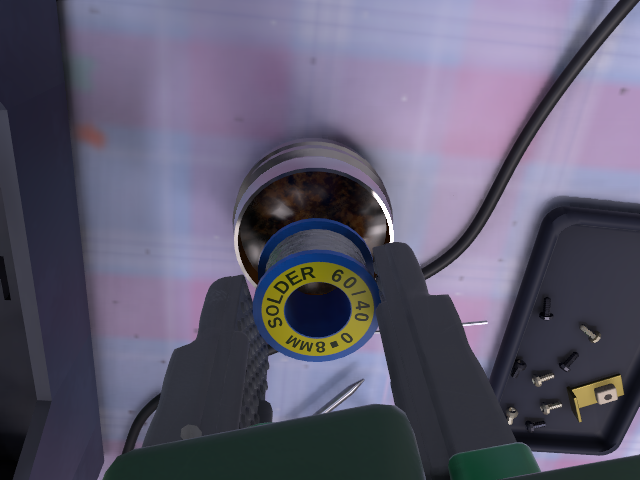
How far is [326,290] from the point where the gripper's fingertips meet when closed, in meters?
0.047

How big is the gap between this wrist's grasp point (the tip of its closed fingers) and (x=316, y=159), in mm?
49

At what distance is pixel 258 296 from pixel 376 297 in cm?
3.2

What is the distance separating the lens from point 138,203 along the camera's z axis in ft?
0.690

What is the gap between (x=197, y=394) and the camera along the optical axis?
0.109 m

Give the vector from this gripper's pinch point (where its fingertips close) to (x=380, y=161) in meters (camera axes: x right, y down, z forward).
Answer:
(0.023, -0.047, 0.049)

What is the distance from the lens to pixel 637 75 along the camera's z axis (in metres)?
0.196

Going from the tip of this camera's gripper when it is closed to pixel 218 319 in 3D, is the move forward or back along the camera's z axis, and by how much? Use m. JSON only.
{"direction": "back", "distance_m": 0.024}

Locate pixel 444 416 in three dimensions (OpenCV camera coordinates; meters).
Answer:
(0.021, 0.029, 0.091)

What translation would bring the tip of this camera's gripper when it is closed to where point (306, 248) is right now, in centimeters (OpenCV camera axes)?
(-0.3, -1.5, -0.6)

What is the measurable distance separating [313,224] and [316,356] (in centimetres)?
3.8

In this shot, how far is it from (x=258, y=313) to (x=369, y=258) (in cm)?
3.9

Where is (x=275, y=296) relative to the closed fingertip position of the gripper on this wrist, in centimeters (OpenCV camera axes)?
(-1.1, -0.2, -0.9)

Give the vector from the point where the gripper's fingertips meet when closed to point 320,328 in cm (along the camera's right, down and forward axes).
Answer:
(0.1, 0.8, 0.2)

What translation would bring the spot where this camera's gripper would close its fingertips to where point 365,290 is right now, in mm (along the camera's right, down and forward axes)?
(13, -4, -9)

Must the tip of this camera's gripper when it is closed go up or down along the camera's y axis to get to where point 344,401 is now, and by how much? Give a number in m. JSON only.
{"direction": "down", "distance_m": 0.059}

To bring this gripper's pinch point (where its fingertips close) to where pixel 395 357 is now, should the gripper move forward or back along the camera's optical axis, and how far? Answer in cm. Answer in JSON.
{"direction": "back", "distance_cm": 4.9}

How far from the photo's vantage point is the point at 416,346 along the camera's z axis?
0.355 feet

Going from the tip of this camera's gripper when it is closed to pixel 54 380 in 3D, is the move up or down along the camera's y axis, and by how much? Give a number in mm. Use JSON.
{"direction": "down", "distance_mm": 33}

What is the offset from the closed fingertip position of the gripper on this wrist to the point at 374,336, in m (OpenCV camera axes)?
(0.025, 0.025, 0.086)
